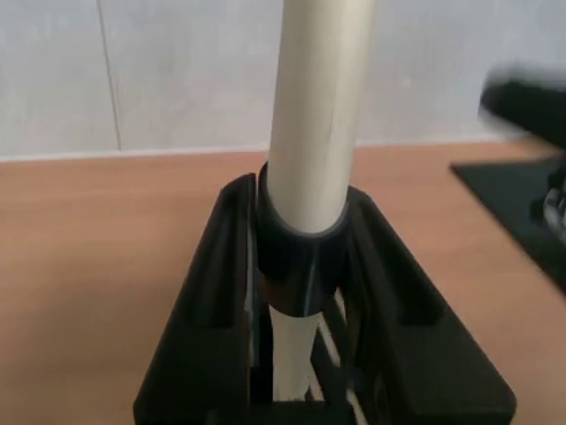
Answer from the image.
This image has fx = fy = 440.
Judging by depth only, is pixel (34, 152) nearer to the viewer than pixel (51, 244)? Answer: no
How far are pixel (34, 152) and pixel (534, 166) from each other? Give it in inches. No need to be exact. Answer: 33 in
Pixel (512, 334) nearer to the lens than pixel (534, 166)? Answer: yes
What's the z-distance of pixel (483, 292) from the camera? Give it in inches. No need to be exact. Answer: 22 in
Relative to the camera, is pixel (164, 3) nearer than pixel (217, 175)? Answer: yes
